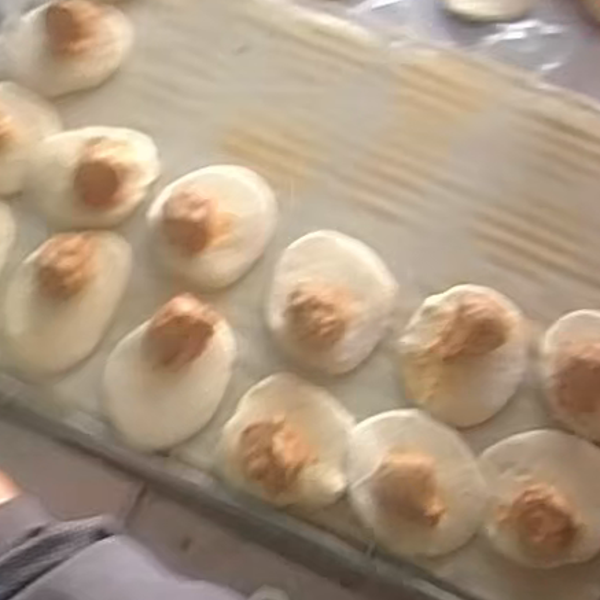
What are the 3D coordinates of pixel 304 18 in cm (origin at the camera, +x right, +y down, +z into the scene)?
(0.3, -23.5, 75.8)

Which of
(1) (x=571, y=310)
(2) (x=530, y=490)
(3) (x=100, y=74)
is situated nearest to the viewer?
(2) (x=530, y=490)

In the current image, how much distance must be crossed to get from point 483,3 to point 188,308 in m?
0.411

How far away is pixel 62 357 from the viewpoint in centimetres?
66.6

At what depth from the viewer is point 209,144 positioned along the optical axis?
0.714 meters

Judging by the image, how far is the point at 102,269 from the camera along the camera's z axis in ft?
2.245

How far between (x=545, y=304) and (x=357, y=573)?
0.778 ft

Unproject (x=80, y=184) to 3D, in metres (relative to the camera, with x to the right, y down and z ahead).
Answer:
(-0.162, -0.085, 0.667)

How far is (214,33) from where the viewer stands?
2.487 feet

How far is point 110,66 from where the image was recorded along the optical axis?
0.742 meters

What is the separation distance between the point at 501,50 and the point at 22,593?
1.951ft

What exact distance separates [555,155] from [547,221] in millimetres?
57

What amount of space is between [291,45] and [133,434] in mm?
345

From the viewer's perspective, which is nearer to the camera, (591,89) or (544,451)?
(544,451)

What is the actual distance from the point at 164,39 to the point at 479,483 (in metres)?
0.438

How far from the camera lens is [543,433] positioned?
62.7cm

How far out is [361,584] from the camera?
0.610m

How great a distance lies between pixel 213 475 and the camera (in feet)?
2.050

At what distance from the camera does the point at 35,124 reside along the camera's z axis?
27.81 inches

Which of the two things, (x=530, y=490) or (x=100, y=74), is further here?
(x=100, y=74)

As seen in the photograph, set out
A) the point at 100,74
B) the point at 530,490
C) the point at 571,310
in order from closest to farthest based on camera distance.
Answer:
the point at 530,490, the point at 571,310, the point at 100,74

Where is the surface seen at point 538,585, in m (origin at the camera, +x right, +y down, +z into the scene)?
(0.156, 0.187, 0.599)
